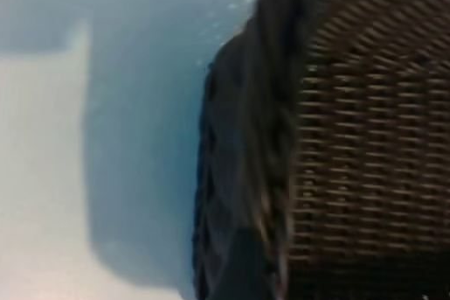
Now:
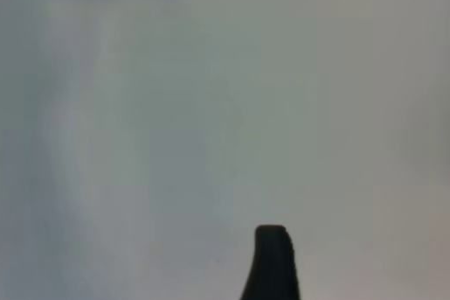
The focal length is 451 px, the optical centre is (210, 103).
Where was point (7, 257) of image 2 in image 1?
out of view
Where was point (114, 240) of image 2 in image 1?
out of view
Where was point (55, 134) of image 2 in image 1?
out of view
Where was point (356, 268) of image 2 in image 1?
out of view
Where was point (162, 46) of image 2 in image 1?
out of view
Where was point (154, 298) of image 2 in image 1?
out of view
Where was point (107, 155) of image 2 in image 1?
out of view
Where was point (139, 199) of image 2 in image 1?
out of view
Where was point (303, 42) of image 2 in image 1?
out of view
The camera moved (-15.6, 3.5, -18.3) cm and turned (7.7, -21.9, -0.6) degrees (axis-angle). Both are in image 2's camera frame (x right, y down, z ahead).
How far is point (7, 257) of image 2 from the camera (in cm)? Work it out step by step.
Same point in image 1: out of view, so can't triangulate
Depth by eye ≈ 38.4 cm
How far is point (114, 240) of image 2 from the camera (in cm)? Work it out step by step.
Same point in image 1: out of view, so can't triangulate
Depth by eye ≈ 39.0 cm
